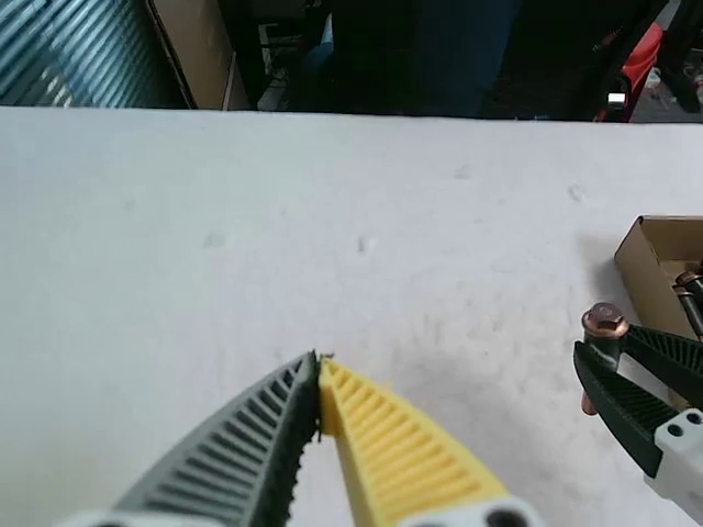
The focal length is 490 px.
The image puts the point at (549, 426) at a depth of 34.6 centimetres.
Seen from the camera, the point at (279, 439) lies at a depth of 9.6 centimetres.
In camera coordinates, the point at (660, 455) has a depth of 20.7 centimetres.
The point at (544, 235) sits 46.7 centimetres from the camera.
